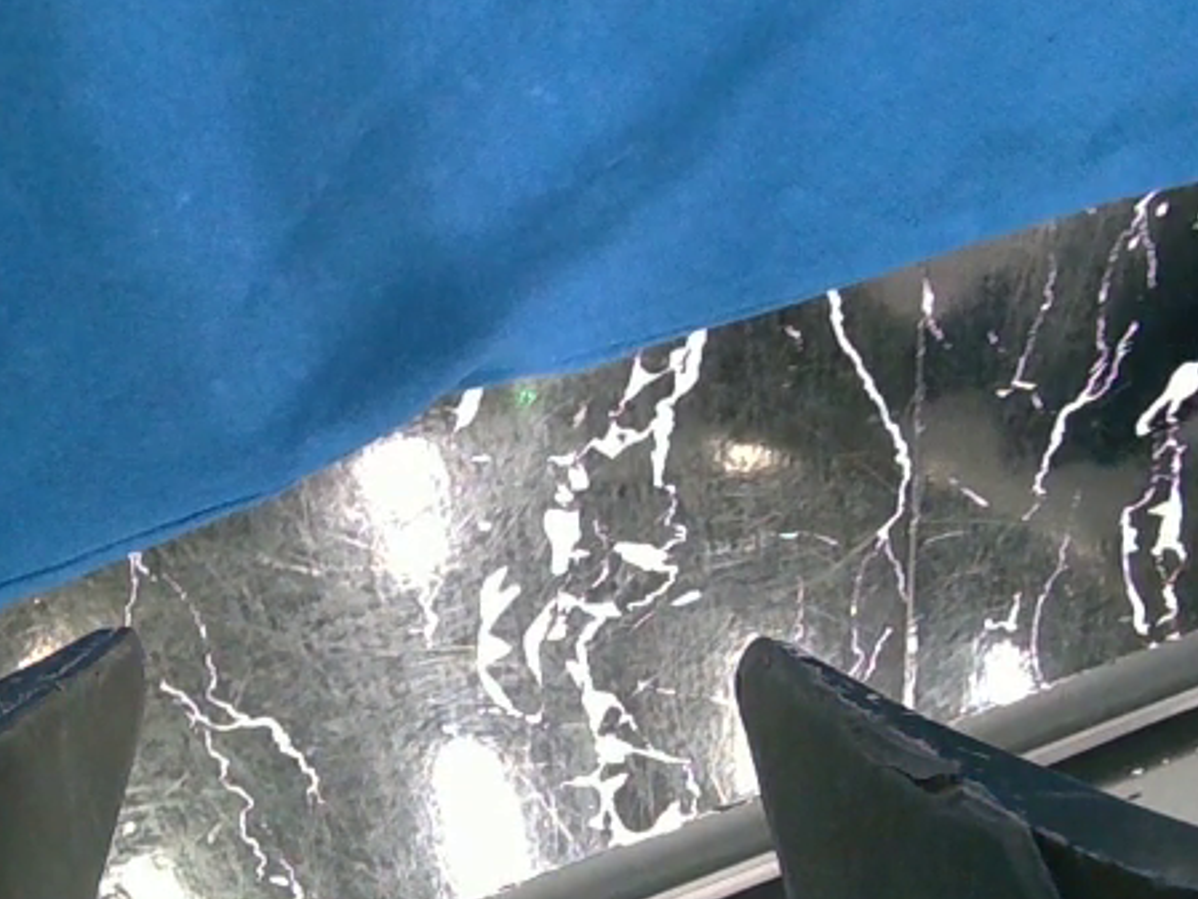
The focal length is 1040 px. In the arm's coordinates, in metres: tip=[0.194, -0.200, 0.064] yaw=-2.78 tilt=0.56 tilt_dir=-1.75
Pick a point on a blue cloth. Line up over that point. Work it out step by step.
Blue cloth: pixel (44, 212)
Going straight down, the gripper lands at: (355, 520)
Error right in the picture ≈ -0.049 m
Error up in the picture ≈ 0.058 m
Picture right, in the arm's axes = (cos(yaw), sin(yaw)) = (cos(-2.78), sin(-2.78)) = (-0.935, -0.354)
Picture up, in the arm's axes = (-sin(yaw), cos(yaw)) = (0.354, -0.935)
Move = error right × picture right + error up × picture up = -0.049 × (-0.935, -0.354) + 0.058 × (0.354, -0.935) = (0.066, -0.037) m
New position = tip + move = (0.194, -0.200) + (0.066, -0.037) = (0.260, -0.237) m
Distance to move = √(0.066² + (-0.037)²) = 0.076 m
Lined up before moving (within 0.02 m)? 0.076 ≥ 0.02, so no
